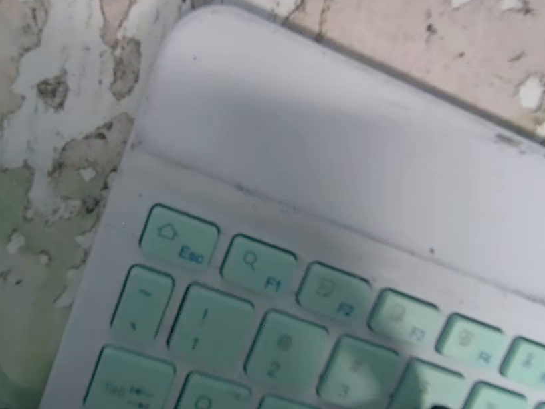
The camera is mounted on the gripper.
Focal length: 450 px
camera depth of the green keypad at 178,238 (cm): 8.4
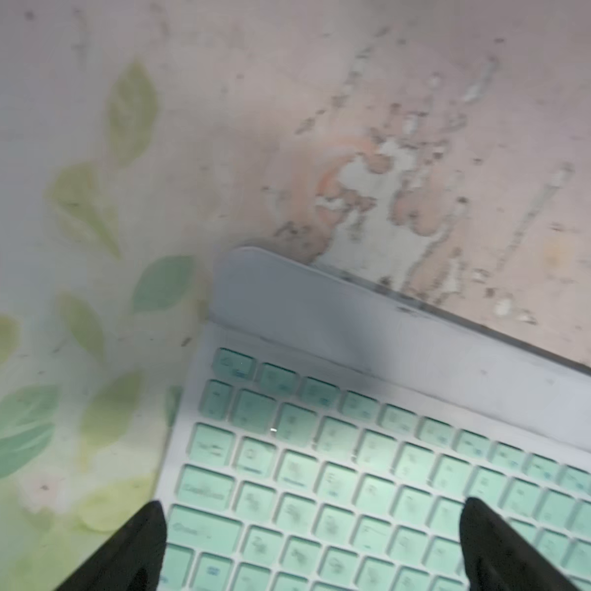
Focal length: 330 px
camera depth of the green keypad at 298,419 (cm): 13.3
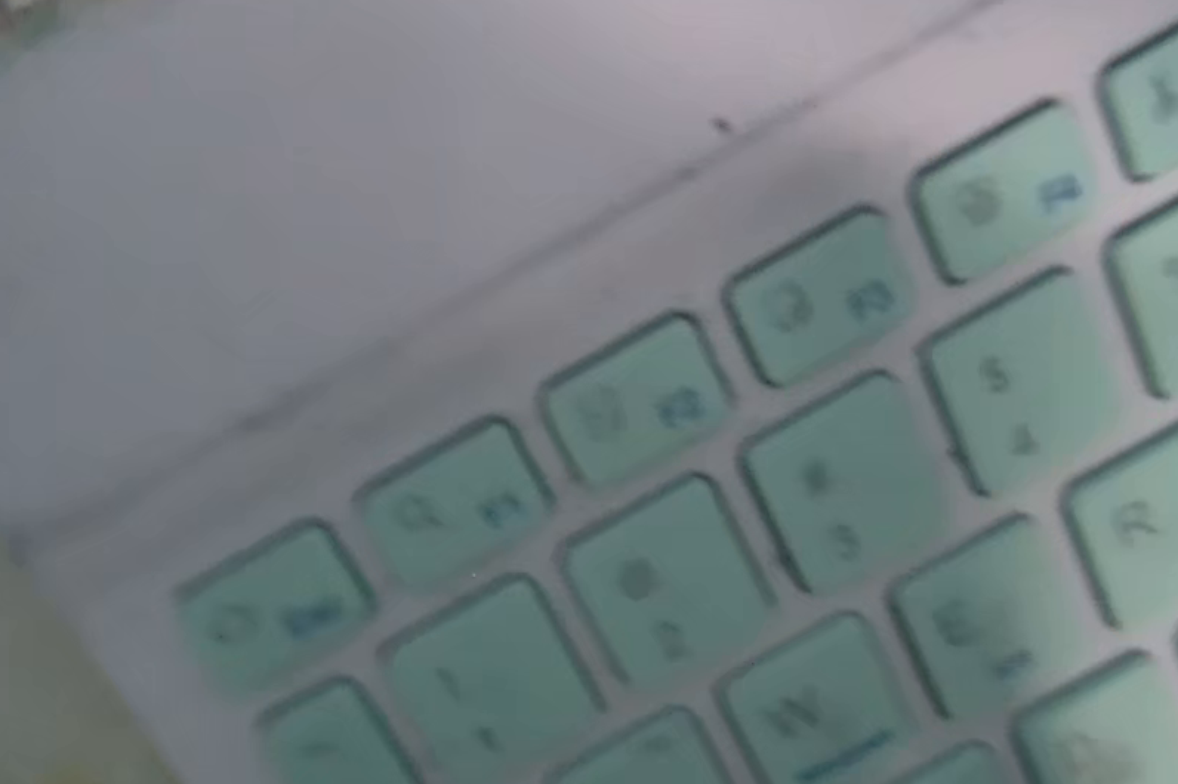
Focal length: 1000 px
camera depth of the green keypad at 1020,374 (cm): 8.8
